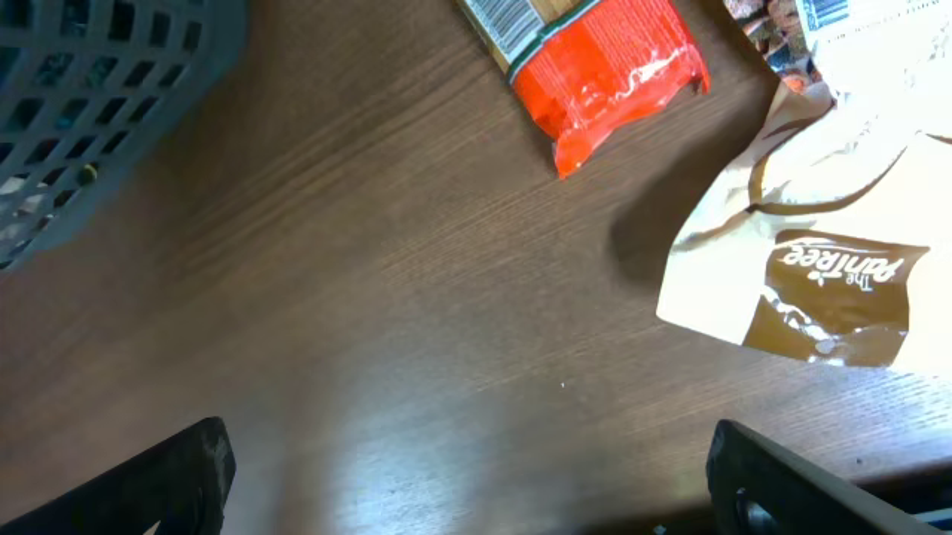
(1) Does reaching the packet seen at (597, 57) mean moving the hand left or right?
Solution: Right.
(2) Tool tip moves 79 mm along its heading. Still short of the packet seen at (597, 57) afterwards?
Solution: Yep.
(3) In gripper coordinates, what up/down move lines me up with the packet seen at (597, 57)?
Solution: 67 mm up.
